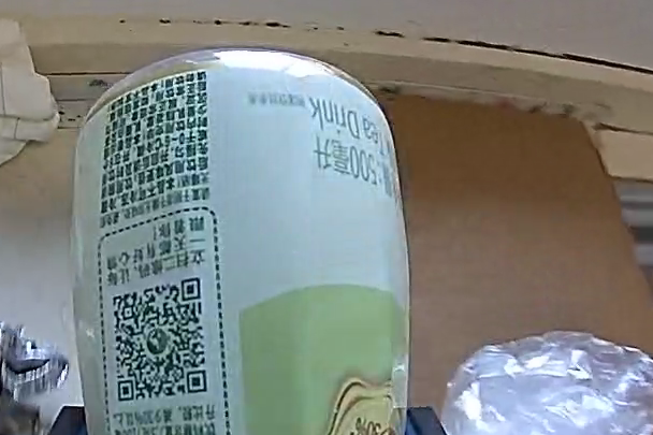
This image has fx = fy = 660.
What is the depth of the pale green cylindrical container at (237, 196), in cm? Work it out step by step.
Real span ≈ 4.9 cm
Edge pixels: (82, 382), (406, 373)
Span in the image = √((406 - 82)² + (382 - 373)²) = 324 px
Distance from the camera = focal length · real span / span in the image = 660 · 4.9 / 324 = 10.0 cm
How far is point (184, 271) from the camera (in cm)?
9.1
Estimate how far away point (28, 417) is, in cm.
20.1
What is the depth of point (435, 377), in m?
0.243
